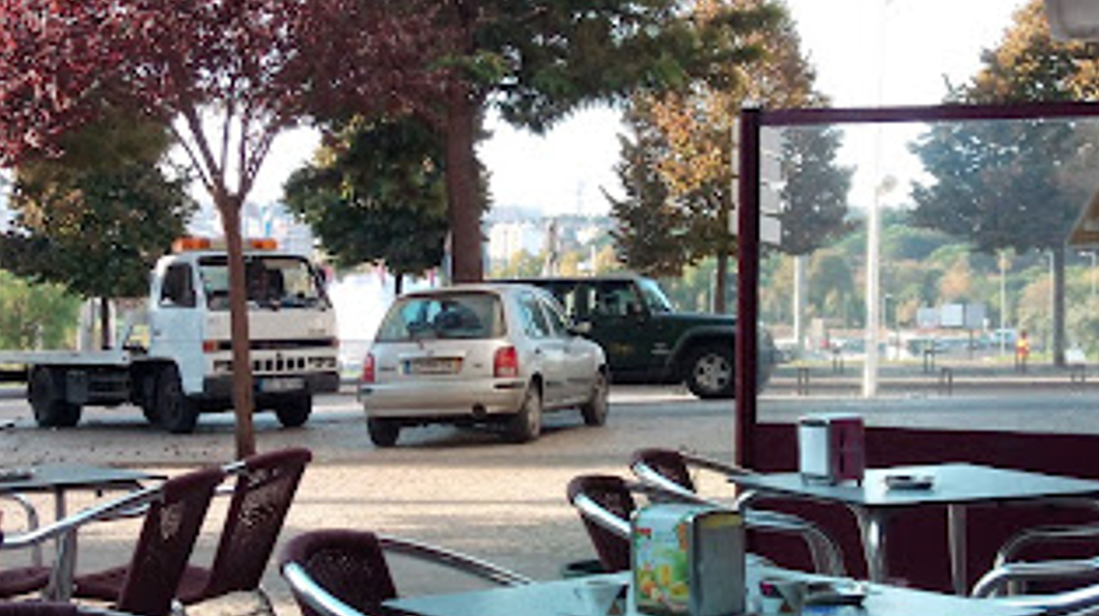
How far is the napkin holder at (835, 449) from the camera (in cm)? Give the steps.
Edge pixels: (830, 414), (830, 484)
True size: about 22.4 cm
Size in pixels = 484 - 414 = 70 px
Focal length: about 2110 px
Depth = focal length * true size / size in pixels = 2110 * 22.4 / 70 = 675.2 cm
